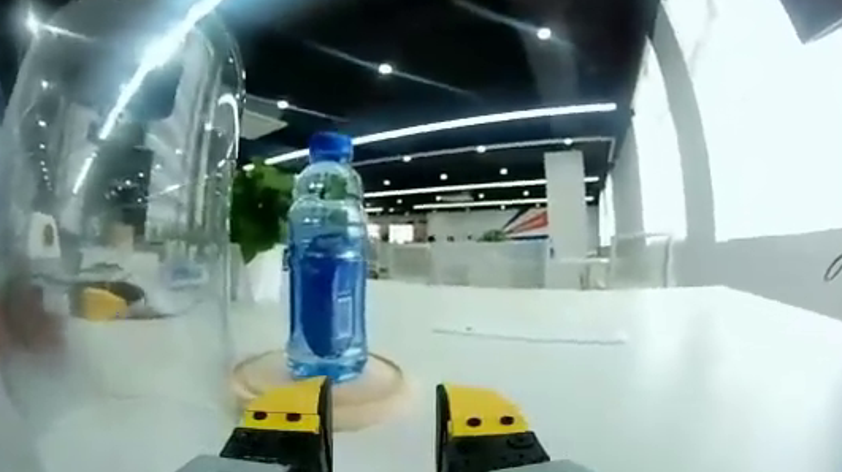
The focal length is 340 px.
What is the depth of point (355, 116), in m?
4.24
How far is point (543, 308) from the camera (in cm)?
66.3
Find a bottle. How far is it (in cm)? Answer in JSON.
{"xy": [325, 214], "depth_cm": 25.3}
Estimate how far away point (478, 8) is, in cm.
243.4
